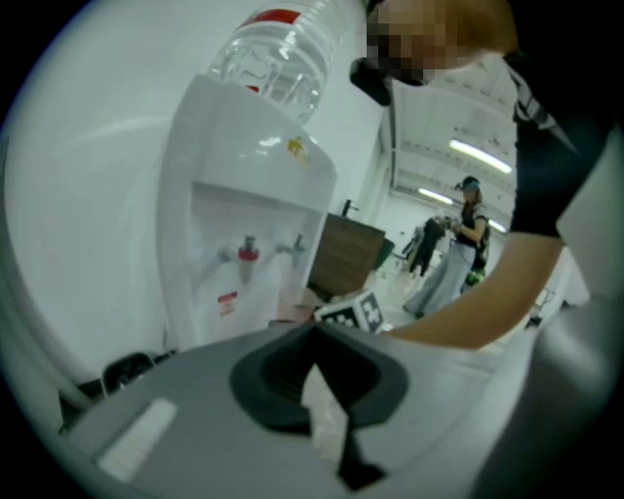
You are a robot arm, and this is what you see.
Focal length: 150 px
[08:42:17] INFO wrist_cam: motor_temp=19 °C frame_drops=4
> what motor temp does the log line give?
the log line gives a motor temp of 19 °c.
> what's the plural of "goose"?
geese
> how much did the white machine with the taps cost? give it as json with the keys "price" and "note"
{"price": null, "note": "can't tell the price from the photo"}
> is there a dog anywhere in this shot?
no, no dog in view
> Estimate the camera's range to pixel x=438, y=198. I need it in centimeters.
401.9 cm.
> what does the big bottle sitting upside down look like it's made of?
it looks like it's made of clear plastic.
